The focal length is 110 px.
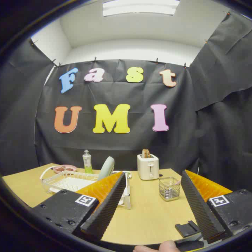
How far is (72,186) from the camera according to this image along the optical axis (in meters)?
0.47

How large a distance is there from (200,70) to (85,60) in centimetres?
145.8

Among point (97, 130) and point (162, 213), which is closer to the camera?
point (162, 213)

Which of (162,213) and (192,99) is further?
(192,99)

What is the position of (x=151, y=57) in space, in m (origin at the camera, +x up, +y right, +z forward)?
(1.039, 0.267, 1.196)

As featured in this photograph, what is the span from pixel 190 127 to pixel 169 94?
460 mm

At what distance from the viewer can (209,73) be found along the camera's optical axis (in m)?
0.71

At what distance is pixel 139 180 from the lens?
0.64m

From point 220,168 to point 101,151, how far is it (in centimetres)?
103.5

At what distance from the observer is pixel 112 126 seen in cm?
103.4

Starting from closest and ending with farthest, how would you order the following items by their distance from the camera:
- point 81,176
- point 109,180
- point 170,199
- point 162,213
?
point 109,180
point 162,213
point 170,199
point 81,176

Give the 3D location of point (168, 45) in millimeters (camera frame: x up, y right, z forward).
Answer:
(1325, 472, 1103)

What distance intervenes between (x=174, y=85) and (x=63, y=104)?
1250 mm

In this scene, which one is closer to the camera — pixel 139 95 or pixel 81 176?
pixel 81 176

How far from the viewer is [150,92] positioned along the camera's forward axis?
1092 mm

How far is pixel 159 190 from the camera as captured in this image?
16.04 inches

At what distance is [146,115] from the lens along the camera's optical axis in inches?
41.48

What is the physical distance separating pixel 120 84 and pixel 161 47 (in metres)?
0.93

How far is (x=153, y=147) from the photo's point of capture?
3.268 feet

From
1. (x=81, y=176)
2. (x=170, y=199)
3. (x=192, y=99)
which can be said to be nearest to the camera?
(x=170, y=199)

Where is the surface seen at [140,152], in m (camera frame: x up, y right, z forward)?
(-0.276, 0.117, 0.986)

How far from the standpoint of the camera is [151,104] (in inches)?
42.30

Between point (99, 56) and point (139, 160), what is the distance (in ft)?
5.06
